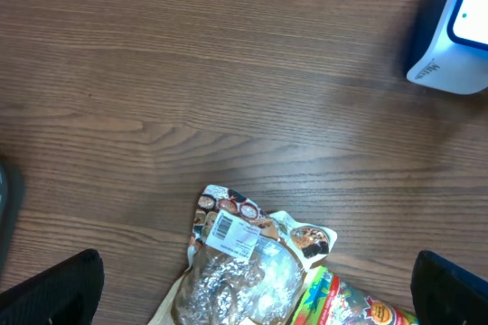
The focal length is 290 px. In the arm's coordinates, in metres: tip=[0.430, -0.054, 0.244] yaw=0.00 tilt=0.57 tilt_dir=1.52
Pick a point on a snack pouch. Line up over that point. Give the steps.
Snack pouch: pixel (257, 252)
Spot straight below the gripper: (246, 217)
Offset right in the picture ≈ 0.011 m
Offset up in the picture ≈ -0.035 m
Picture right, in the arm's axes = (cos(yaw), sin(yaw)) = (cos(0.00), sin(0.00)) = (1.000, 0.000)
Picture up, in the arm's axes = (-sin(yaw), cos(yaw)) = (0.000, 1.000)
Move = offset right * picture right + offset up * picture up = 0.011 * (1.000, 0.000) + (-0.035) * (0.000, 1.000) = (0.011, -0.035) m
Target = tip + move = (0.430, -0.054) + (0.011, -0.035) = (0.441, -0.089) m
Distance to move = sqrt(0.011^2 + (-0.035)^2) = 0.037 m
Lined up already (within 0.02 m)? 0.037 >= 0.02, so no
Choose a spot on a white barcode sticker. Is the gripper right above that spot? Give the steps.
White barcode sticker: pixel (232, 237)
Spot straight below the gripper: (246, 217)
Offset right in the picture ≈ -0.014 m
Offset up in the picture ≈ -0.020 m
Picture right, in the arm's axes = (cos(yaw), sin(yaw)) = (cos(0.00), sin(0.00)) = (1.000, 0.000)
Picture up, in the arm's axes = (-sin(yaw), cos(yaw)) = (0.000, 1.000)
Move = offset right * picture right + offset up * picture up = -0.014 * (1.000, 0.000) + (-0.020) * (0.000, 1.000) = (-0.014, -0.020) m
Target = tip + move = (0.430, -0.054) + (-0.014, -0.020) = (0.416, -0.074) m
Distance to move = sqrt((-0.014)^2 + (-0.020)^2) = 0.024 m
Lined up (within 0.02 m)? 0.024 >= 0.02, so no
